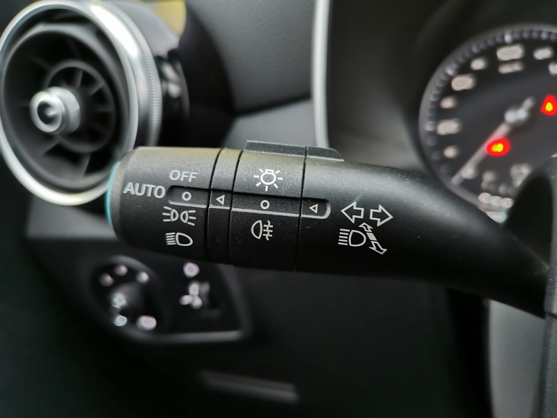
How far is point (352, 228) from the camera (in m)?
0.109
